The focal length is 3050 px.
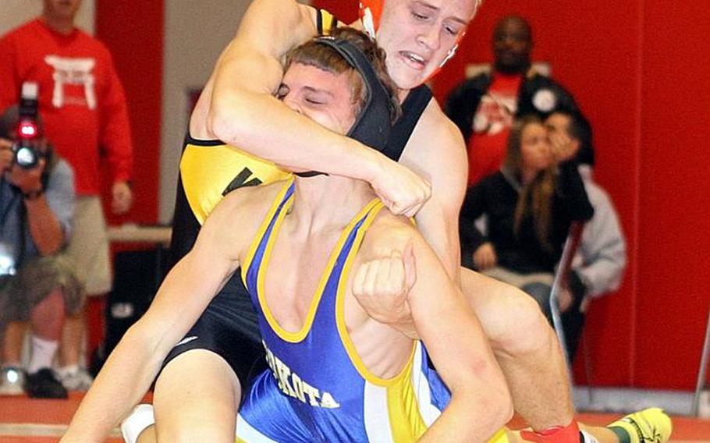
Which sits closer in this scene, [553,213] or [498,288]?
[498,288]

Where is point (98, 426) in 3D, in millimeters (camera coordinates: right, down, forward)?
(-472, 377, 5609)

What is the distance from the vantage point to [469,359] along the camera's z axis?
536 cm

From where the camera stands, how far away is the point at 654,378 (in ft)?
51.8

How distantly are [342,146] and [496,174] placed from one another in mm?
7923

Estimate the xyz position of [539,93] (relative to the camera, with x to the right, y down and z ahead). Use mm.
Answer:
(817, -568, 13487)

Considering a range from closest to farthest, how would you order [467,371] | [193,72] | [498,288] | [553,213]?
[467,371]
[498,288]
[553,213]
[193,72]

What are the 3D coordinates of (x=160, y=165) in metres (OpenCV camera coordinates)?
(-1.36, -0.39, 21.34)

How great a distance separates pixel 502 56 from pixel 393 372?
7.86 meters

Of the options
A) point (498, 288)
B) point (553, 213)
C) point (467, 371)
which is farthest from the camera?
point (553, 213)

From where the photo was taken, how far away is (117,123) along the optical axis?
14749 millimetres

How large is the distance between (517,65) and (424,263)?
8.32 m

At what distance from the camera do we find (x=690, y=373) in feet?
50.9

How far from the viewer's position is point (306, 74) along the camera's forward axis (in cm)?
582

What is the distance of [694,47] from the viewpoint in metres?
15.6

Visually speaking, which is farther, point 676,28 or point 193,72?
point 193,72

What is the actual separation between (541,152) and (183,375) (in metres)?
7.30

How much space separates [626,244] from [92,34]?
190 inches

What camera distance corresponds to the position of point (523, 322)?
21.2ft

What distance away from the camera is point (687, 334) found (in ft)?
51.2

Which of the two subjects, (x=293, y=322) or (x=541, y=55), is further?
(x=541, y=55)

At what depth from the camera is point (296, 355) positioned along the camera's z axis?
19.4ft

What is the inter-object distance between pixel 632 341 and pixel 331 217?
10.1 meters
